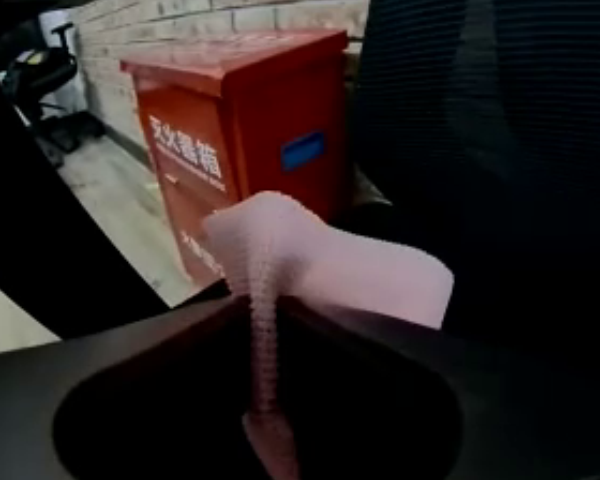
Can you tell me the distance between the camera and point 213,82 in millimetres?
285

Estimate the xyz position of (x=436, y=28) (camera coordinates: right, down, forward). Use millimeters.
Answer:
(77, -106, 141)

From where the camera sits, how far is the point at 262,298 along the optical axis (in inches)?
4.53

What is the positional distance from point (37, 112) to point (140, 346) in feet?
6.565

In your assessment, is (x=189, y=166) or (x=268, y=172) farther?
(x=189, y=166)

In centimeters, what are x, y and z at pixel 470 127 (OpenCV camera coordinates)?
(9.7, -5.7, 16.4)

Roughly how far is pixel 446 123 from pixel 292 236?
119 mm

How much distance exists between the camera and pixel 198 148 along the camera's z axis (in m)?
0.404

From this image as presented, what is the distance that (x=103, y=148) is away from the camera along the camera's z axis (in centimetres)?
154.4

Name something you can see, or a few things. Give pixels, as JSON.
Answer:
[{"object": "cloth", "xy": [324, 264]}]

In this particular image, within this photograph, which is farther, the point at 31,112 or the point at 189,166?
the point at 31,112

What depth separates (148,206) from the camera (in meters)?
1.124

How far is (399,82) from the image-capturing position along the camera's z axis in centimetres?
17.1

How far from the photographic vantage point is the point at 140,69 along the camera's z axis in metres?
0.416

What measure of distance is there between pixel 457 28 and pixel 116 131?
1.776 meters

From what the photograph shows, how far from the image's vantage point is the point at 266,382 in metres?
0.121

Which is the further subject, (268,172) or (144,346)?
(268,172)
